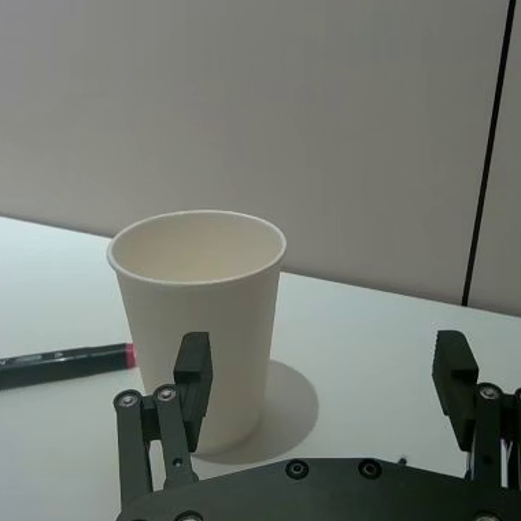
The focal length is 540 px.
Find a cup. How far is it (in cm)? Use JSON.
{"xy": [199, 314], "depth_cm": 24.1}
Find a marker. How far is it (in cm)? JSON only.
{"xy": [0, 369], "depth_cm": 32.9}
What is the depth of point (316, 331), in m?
0.404
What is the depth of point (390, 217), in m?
0.434
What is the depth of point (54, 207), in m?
0.562
